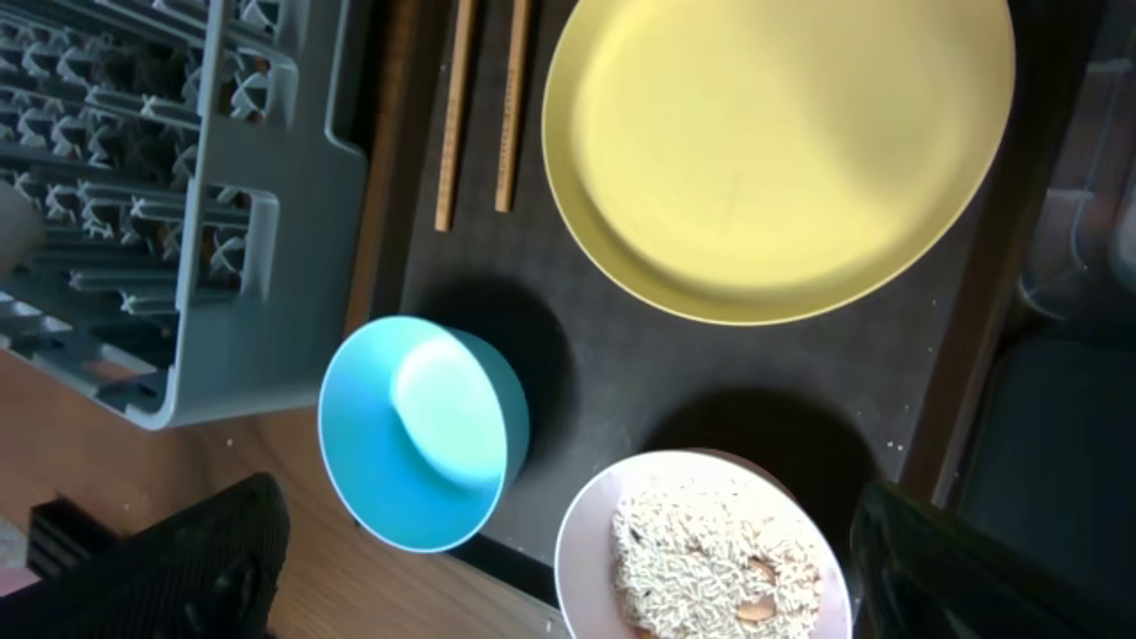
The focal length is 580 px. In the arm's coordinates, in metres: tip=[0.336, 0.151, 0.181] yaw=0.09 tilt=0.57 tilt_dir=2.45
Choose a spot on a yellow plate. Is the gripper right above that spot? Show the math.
Yellow plate: pixel (774, 130)
Spot straight below the gripper: (734, 379)
Offset right in the image ≈ 0.016 m
Offset up in the image ≈ 0.113 m
Image right, in the arm's axes = (cos(yaw), sin(yaw)) = (cos(0.09), sin(0.09)) = (0.996, 0.090)
Image up, in the arm's axes = (-sin(yaw), cos(yaw)) = (-0.090, 0.996)
Move = offset right × image right + offset up × image up = 0.016 × (0.996, 0.090) + 0.113 × (-0.090, 0.996) = (0.006, 0.114) m
New position = tip + move = (0.336, 0.151) + (0.006, 0.114) = (0.342, 0.265) m
Distance to move = √(0.006² + 0.114²) = 0.114 m
Lined up (within 0.02 m)? 0.114 ≥ 0.02, so no
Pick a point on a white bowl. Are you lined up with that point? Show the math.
White bowl: pixel (586, 547)
Spot straight below the gripper: (734, 379)
Offset right in the image ≈ -0.065 m
Offset up in the image ≈ -0.084 m
Image right, in the arm's axes = (cos(yaw), sin(yaw)) = (cos(0.09), sin(0.09)) = (0.996, 0.090)
Image up, in the arm's axes = (-sin(yaw), cos(yaw)) = (-0.090, 0.996)
Move = offset right × image right + offset up × image up = -0.065 × (0.996, 0.090) + (-0.084) × (-0.090, 0.996) = (-0.057, -0.090) m
New position = tip + move = (0.336, 0.151) + (-0.057, -0.090) = (0.279, 0.061) m
Distance to move = √((-0.057)² + (-0.090)²) = 0.107 m
Lined up (within 0.02 m)? 0.107 ≥ 0.02, so no
